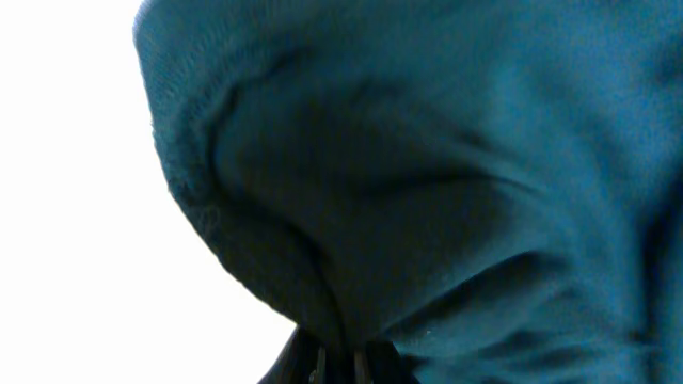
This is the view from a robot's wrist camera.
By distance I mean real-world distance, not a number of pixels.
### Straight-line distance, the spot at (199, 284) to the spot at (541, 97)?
Roughly 15.5 cm.

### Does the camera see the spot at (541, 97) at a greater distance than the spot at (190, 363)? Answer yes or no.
No

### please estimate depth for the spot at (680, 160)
About 13.6 cm from the camera.

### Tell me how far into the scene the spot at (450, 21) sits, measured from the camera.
Depth: 11.1 cm.

